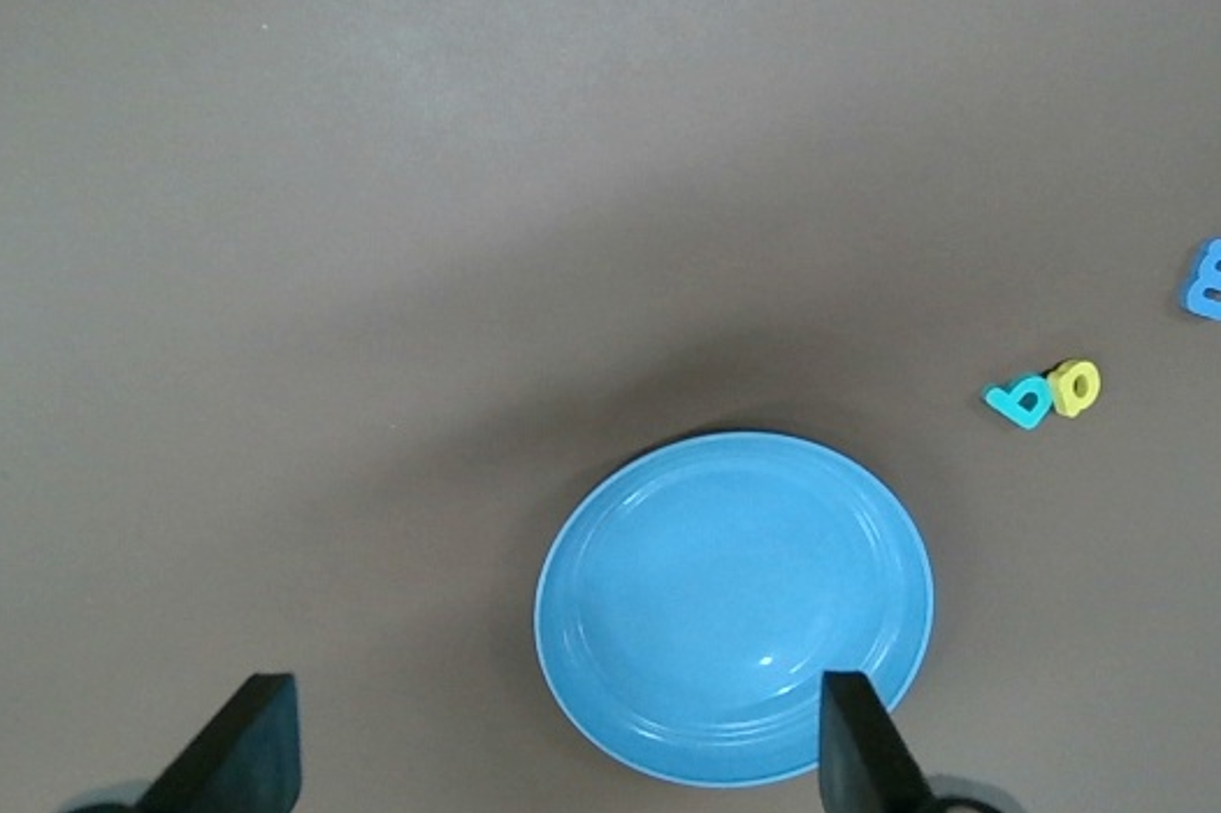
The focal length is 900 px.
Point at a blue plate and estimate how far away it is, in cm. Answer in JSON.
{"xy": [737, 565], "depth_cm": 45.7}
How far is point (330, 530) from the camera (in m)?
0.448
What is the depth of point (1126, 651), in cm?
48.4
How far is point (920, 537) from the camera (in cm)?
42.8
